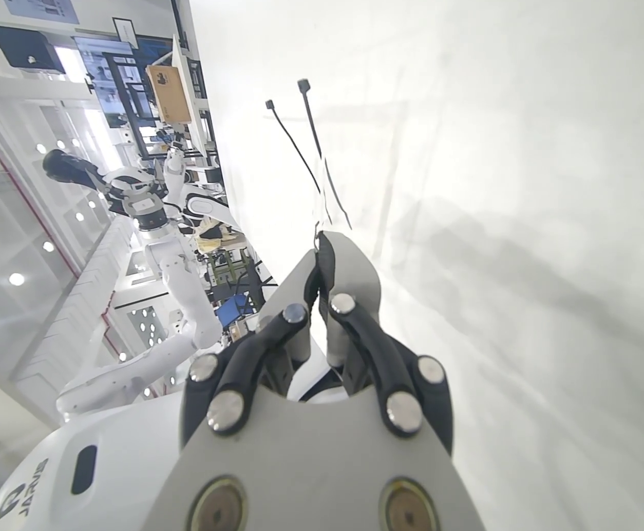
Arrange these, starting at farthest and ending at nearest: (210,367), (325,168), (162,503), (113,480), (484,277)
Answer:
(113,480) > (325,168) > (484,277) > (210,367) > (162,503)

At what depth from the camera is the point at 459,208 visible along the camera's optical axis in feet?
0.336

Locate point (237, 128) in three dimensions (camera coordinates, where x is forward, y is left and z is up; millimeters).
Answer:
(398, 148, 246)

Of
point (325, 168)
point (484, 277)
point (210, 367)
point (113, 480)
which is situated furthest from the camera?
point (113, 480)

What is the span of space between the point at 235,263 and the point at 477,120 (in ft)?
14.740

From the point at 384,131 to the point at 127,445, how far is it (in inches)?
23.52

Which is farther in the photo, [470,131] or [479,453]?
[479,453]

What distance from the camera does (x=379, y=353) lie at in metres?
0.072

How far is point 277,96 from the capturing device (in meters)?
0.226

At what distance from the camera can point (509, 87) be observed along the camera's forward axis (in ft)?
0.246

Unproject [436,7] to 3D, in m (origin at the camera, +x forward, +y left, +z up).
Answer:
(0.086, -0.046, 0.103)

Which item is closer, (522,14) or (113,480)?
(522,14)

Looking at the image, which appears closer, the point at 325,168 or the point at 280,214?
the point at 325,168

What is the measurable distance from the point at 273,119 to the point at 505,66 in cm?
23.3

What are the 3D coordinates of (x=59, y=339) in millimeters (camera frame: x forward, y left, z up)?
(3557, 3987, -1114)

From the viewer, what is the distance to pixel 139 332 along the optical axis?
4951 mm

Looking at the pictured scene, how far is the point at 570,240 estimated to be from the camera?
74 millimetres

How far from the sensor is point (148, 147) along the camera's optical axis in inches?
87.09

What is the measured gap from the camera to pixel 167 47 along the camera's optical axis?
3511mm

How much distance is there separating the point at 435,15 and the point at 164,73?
187.6cm

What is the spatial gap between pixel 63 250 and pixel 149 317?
1.888 m

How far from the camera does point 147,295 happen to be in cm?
492.6

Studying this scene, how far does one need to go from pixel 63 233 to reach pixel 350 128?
6.151 metres
